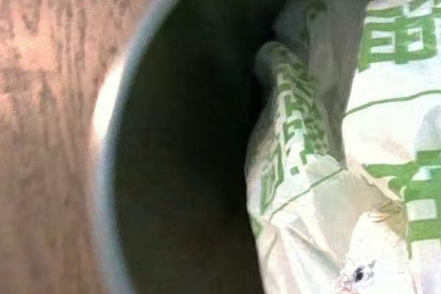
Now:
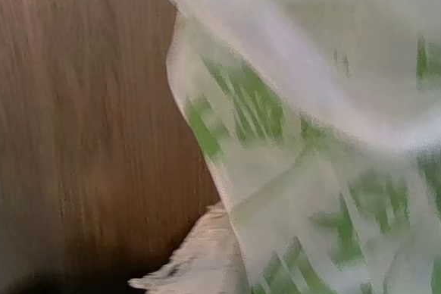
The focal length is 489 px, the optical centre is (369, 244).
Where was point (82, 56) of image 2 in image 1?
[52, 227]
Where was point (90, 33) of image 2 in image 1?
[58, 206]
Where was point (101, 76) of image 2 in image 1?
[72, 244]
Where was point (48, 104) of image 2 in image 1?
[23, 274]
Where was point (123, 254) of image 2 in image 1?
out of view
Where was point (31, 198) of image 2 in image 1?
out of view
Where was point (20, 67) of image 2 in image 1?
out of view
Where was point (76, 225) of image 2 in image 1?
out of view
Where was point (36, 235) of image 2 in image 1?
out of view
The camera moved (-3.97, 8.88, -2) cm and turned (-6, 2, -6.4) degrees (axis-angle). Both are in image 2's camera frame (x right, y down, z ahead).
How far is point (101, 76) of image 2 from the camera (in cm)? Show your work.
In image 1: (72, 244)
Lens distortion: small
Without the rotation = (72, 244) rotated by (6, -2, 6.4) degrees = (50, 157)
Disparity in y = 157 - 76 = 81 px
Pixels from centre = 157 - 244 = -87 px
Depth = (focal length · move down - pixels from centre · move ahead) / disparity = (489 · 8.88 - (-87) · (-2)) / 81 = (4342.32 - 174) / 81 = 4168.32 / 81 = 51.5 cm
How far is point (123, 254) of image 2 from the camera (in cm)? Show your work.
In image 1: out of view, so can't triangulate
Depth ≈ 62.3 cm
